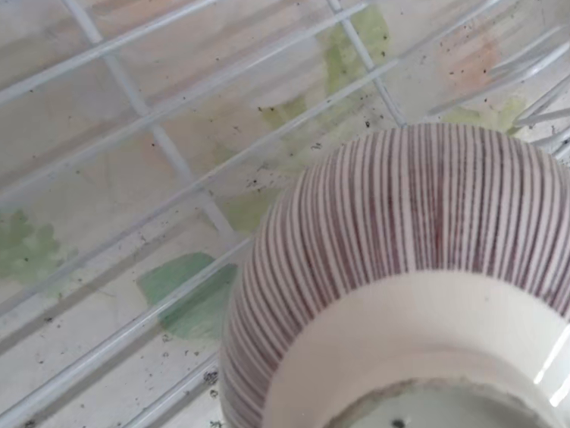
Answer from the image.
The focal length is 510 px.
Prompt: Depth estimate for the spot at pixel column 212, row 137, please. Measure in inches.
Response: 8.7

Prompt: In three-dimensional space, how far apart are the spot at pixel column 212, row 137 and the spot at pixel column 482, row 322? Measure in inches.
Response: 6.0

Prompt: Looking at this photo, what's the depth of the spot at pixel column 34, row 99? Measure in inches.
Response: 8.3

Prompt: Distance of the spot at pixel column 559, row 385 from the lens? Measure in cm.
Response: 8.6

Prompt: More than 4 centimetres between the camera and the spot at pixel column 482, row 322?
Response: yes

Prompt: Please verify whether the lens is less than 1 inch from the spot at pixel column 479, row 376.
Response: no

